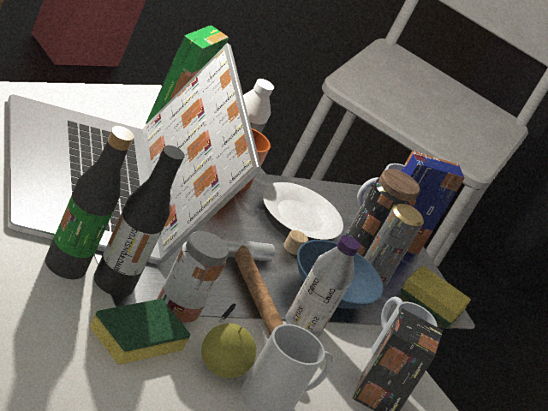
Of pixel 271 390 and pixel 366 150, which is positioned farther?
pixel 366 150

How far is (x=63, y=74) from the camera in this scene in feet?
11.72

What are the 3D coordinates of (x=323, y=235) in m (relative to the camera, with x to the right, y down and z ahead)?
(0.079, 0.048, 2.218)

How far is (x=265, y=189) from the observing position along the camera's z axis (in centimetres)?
224.8

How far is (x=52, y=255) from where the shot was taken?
1.88 m

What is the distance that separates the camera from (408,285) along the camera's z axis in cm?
219.2

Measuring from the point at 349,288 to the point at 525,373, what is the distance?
134.1 cm

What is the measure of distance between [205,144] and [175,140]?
92 millimetres

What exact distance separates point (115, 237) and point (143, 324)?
4.94 inches

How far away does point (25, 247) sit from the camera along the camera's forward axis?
1.90 meters

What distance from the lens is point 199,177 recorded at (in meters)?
2.02

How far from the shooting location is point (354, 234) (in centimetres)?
221.3

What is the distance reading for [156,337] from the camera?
1813mm

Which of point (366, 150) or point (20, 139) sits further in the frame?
point (366, 150)

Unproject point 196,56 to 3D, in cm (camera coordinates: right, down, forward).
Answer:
(-12.4, -23.9, 220.3)

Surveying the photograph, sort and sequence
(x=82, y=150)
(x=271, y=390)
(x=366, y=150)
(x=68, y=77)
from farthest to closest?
1. (x=366, y=150)
2. (x=68, y=77)
3. (x=82, y=150)
4. (x=271, y=390)

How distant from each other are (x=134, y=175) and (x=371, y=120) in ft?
3.44
